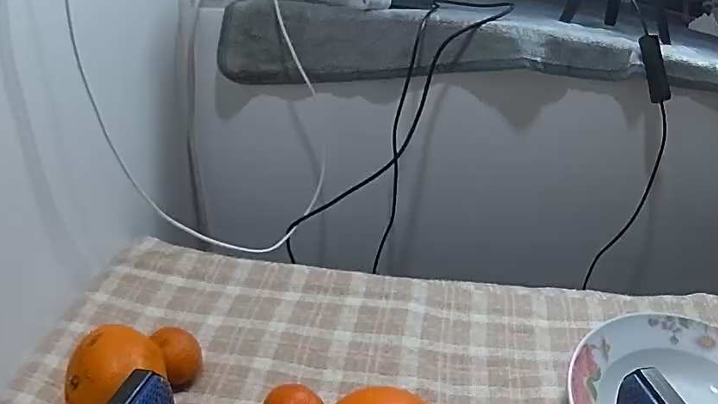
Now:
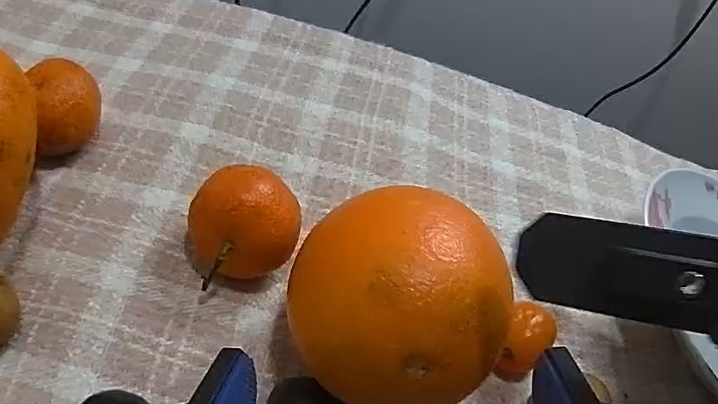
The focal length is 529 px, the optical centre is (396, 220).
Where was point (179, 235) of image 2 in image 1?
out of view
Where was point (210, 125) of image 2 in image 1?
[272, 357]
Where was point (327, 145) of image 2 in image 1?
[349, 360]
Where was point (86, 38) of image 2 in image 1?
[183, 302]
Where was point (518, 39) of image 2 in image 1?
[516, 227]
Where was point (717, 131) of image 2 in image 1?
[716, 247]
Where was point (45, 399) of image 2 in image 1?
out of view
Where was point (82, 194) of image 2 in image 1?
out of view
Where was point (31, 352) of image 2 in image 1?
out of view
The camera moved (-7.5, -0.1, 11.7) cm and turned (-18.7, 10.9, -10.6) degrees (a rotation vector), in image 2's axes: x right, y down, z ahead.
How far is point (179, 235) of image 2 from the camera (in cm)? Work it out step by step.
Match in image 1: out of view, so can't triangulate
Estimated depth ≈ 17.6 cm
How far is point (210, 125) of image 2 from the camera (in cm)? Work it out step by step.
Match in image 1: (272, 357)
Lens distortion: too large to triangulate
Estimated depth ≈ 21.5 cm
